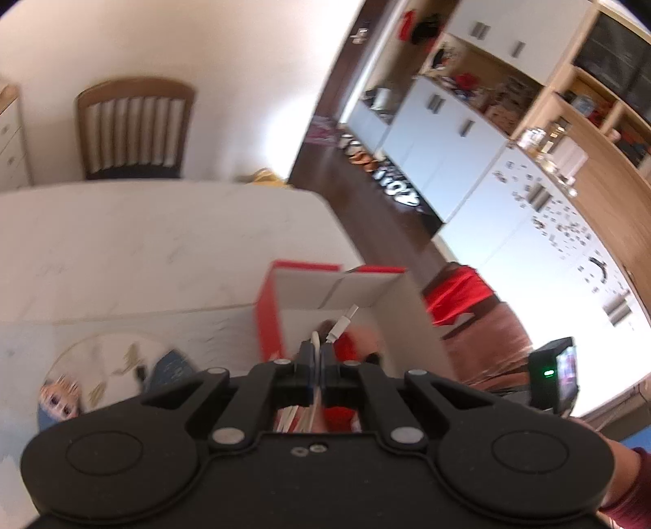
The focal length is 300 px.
Operator: i need the depth for the box at (366, 291)
Roughly is fine.
Robot: 17 inches
Operator: What's the depth of point (428, 264) in this frame? Roughly is fine.
Robot: 76 inches
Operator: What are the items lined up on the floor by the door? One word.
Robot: Shoes
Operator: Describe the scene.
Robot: A black gripper reaches over a pale table holding an open red and white box and a round printed item. A wooden chair stands against the far wall, and a row of shoes sits on the dark floor near the door. White cabinets and wooden shelves line the right side, where part of a person's arm is also visible.
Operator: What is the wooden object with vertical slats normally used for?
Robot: Sitting on
Operator: camera distance: the round printed mat at (106, 358) less than the white table at (122, 244)? (Y/N)
Robot: Y
